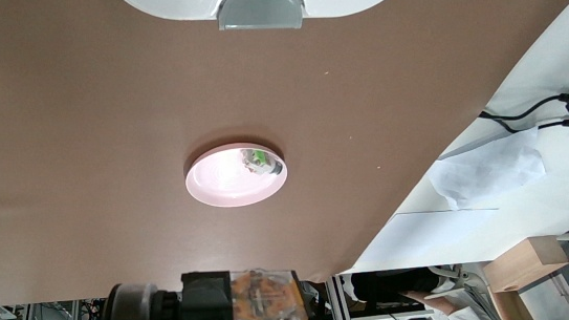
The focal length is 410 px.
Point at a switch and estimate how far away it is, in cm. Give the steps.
Position in the image: (265, 308)
Edges: (233, 302), (301, 296)
Span in pixels = sqrt((301 - 233)**2 + (302 - 296)**2) = 68 px
True span ~ 2.4 cm
Distance = focal length * true span / span in pixels = 410 * 2.4 / 68 = 14.5 cm
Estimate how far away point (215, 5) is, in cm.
29.5
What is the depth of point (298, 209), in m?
0.887
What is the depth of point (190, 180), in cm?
71.0
